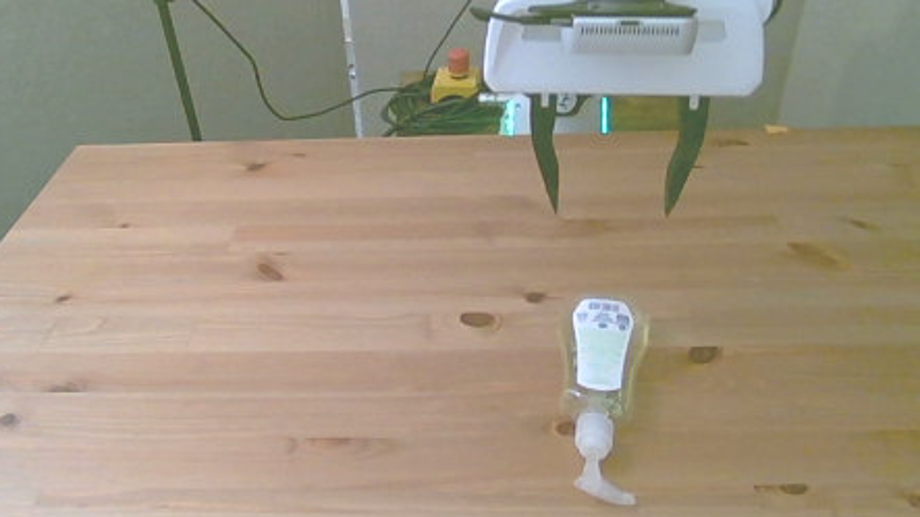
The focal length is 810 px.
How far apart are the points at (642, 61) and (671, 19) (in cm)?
3.4
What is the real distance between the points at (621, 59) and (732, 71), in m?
0.077
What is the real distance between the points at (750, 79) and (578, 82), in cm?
12.0
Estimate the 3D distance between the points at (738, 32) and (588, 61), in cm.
10.3
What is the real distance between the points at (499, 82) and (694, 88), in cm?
14.0
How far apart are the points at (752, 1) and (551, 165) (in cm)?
18.3
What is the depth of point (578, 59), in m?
0.587
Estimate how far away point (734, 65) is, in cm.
57.2
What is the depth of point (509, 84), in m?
0.601
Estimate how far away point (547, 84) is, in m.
0.597
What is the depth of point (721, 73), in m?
0.575
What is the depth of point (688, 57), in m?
0.575
